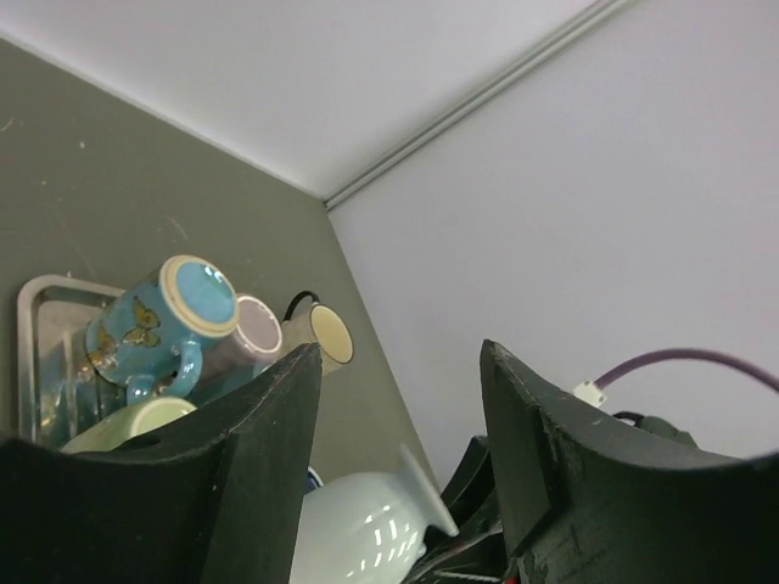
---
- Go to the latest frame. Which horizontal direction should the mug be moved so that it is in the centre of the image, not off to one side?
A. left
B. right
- B
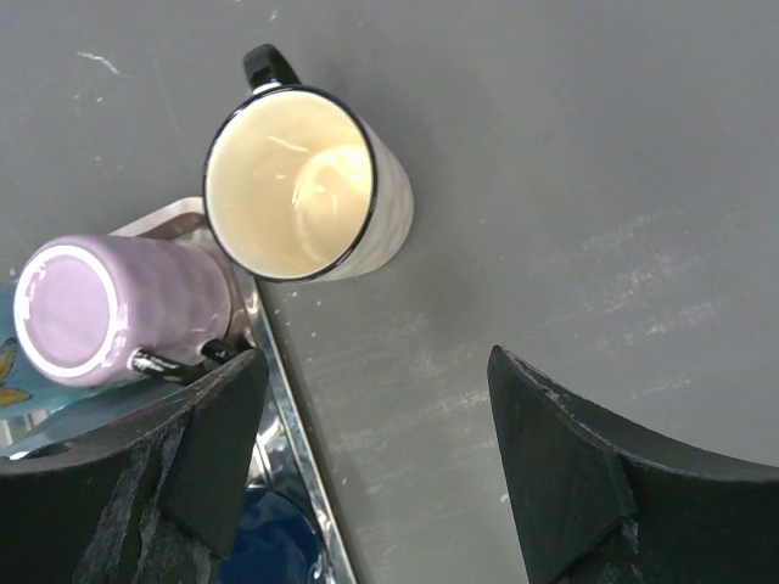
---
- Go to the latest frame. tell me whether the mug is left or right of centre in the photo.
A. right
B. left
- B
